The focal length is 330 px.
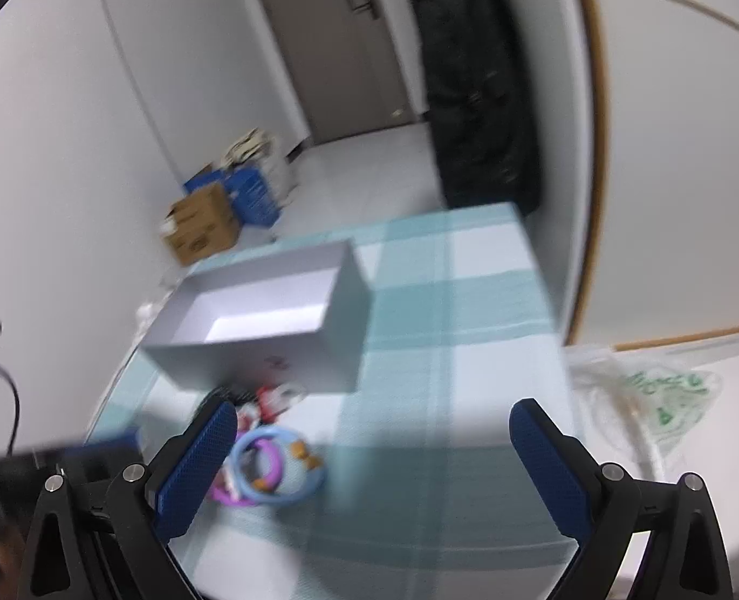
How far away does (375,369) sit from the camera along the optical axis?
9.03 inches

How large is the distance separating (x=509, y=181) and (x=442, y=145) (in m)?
0.120

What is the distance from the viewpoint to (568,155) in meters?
0.306

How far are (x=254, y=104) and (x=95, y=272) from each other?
1.532 m

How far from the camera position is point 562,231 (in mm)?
389

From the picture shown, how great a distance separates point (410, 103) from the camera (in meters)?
2.124

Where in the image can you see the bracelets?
(273, 464)

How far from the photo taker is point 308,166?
2.065 meters

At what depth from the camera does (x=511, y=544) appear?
0.389ft

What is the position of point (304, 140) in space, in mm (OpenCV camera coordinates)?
(-525, -1280, 2428)

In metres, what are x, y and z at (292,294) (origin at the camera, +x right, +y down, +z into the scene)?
(-0.069, -0.005, 0.294)

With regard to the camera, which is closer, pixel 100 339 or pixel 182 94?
pixel 100 339

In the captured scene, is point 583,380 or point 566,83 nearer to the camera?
point 566,83

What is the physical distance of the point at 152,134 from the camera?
105.9 cm

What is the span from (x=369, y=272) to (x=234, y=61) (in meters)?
2.095

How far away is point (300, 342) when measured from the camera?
0.189 m

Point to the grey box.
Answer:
(281,329)

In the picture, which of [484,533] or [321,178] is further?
[321,178]

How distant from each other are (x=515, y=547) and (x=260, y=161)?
5.266 ft
